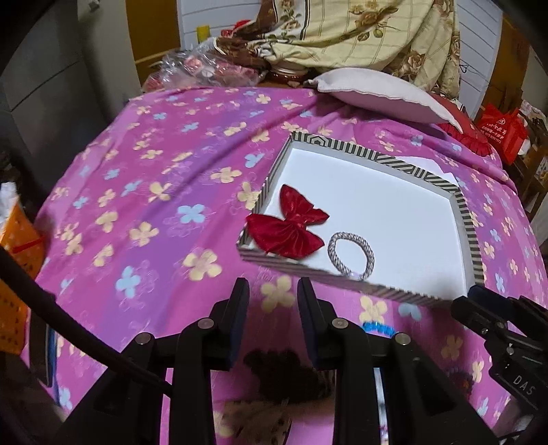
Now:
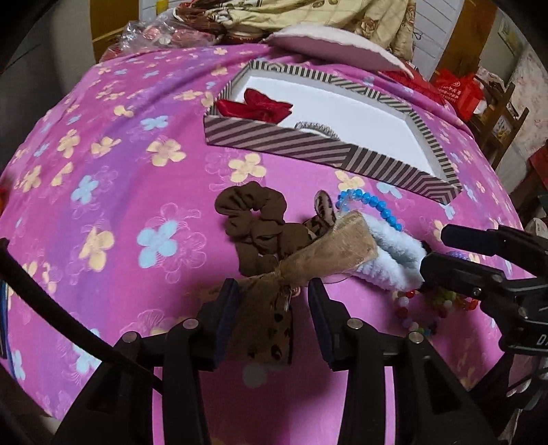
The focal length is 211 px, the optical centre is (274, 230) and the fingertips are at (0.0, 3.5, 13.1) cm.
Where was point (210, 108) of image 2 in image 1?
[243, 232]
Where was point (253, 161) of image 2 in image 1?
[284, 287]
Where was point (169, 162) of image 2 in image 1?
[206, 276]
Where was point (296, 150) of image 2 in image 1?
[325, 281]
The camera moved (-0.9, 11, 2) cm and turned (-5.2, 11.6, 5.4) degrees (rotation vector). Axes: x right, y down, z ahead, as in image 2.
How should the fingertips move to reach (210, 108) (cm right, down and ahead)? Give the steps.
Match in image 1: (243, 232)
Lens distortion: too large to triangulate
Estimated depth ~ 18.3 cm
Right of the camera ~ -6.5 cm
Down from the camera ~ -12.4 cm
From the fingertips = (right, down, depth) - fingertips = (-6.5, -12.4, 18.3) - (0.0, 3.5, 13.1) = (-6.5, -15.9, 5.2) cm
Between the fingers? no
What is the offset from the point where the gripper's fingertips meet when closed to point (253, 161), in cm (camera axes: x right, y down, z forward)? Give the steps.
Match in image 1: (284, 287)
Lens distortion: small
Corrected for the turn = (284, 287) rotated by (5.2, -11.6, -5.4) degrees = (246, 268)
Parallax in y = 268 - 161 = 107 px
Pixels from centre = 268 - 230 = 38 px
Depth = (focal length * move down - pixels from centre * move ahead) / parallax = (211 * 11 - 38 * 2) / 107 = (2321 - 76) / 107 = 2245 / 107 = 21.0 cm
Right of the camera ~ -2.1 cm
Down from the camera ~ -7.1 cm
From the fingertips = (right, down, depth) - fingertips = (-2.1, -7.1, 21.0) - (0.0, 3.5, 13.1) = (-2.1, -10.6, 7.9) cm
Between the fingers? no
